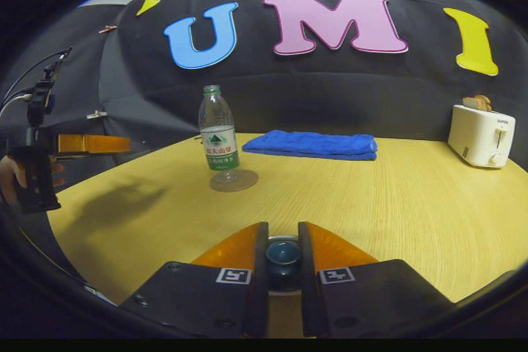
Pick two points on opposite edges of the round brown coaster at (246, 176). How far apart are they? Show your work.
True span ≈ 10.4 cm
Edge pixels: (211, 188), (257, 175)
Span in pixels = √((257 - 211)² + (188 - 175)²) = 48 px
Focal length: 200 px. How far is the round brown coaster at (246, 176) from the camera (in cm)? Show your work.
Depth = focal length × true span / span in pixels = 200 × 10.4 / 48 = 43.3 cm
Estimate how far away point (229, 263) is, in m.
0.082
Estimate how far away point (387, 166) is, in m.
0.424
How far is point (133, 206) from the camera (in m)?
0.313
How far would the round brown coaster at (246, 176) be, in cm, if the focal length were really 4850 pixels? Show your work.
Depth = focal length × true span / span in pixels = 4850 × 10.4 / 48 = 1050.8 cm
